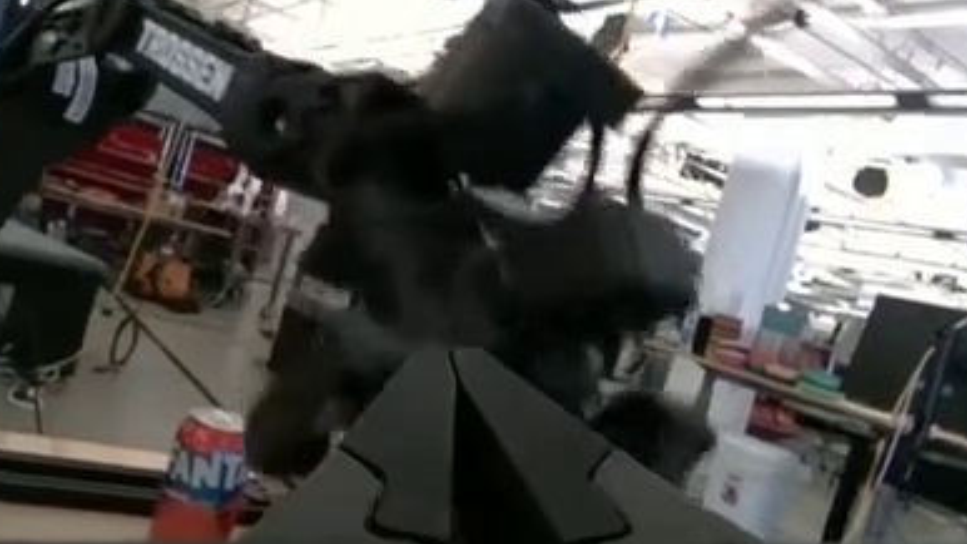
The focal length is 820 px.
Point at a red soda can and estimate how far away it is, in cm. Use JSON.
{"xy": [204, 482], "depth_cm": 64.7}
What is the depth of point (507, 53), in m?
0.299
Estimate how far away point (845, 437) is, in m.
3.129
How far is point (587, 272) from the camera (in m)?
0.266
